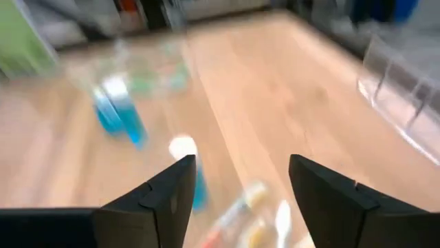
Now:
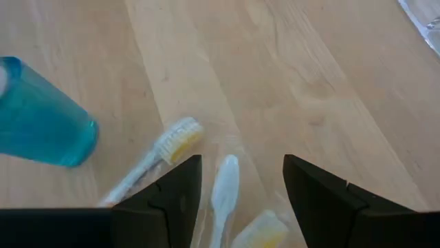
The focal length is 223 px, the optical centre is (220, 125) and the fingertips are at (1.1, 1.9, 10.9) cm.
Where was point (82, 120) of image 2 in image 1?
[204, 184]
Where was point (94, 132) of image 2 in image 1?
[207, 192]
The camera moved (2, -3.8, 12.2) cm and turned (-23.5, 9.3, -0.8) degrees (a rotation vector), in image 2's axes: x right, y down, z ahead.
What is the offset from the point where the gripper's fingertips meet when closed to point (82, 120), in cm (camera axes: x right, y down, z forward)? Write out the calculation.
Match in image 1: (204, 184)
Lens distortion: small
Without the rotation = (204, 184) rotated by (23.5, -9.3, 0.8) degrees = (167, 91)
Parallax in x = 167 - 82 = 85 px
Pixels from centre = 167 - 220 = -53 px
Depth = (focal length * move right - pixels from centre * move ahead) / parallax = (223 * 2 - (-53) * 12.2) / 85 = (446 - (-646.6)) / 85 = 1092.6 / 85 = 12.9 cm
Right of the camera = (x - centre x) * depth / focal length = (82 - 220) * 12.9 / 223 = -8.0 cm
Down from the camera = (y - centre y) * depth / focal length = (120 - 125) * 12.9 / 223 = -0.3 cm
Offset = (right, down, depth) - fingertips = (-8.0, -0.3, 12.9) - (1.1, 1.9, 10.9) = (-9.1, -2.2, 2.0) cm
Would closing now pinch that exact spot? no
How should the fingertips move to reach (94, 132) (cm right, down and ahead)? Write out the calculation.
Match in image 1: (207, 192)
Lens distortion: small
Without the rotation = (207, 192) rotated by (23.5, -9.3, 0.8) degrees = (170, 98)
Parallax in x = 170 - 94 = 76 px
Pixels from centre = 170 - 220 = -50 px
Depth = (focal length * move right - pixels from centre * move ahead) / parallax = (223 * 2 - (-50) * 12.2) / 76 = (446 - (-610)) / 76 = 1056 / 76 = 13.9 cm
Right of the camera = (x - centre x) * depth / focal length = (94 - 220) * 13.9 / 223 = -7.9 cm
Down from the camera = (y - centre y) * depth / focal length = (132 - 125) * 13.9 / 223 = 0.4 cm
Offset = (right, down, depth) - fingertips = (-7.9, 0.4, 13.9) - (1.1, 1.9, 10.9) = (-9.0, -1.5, 3.0) cm
Would closing now pinch that exact spot? no
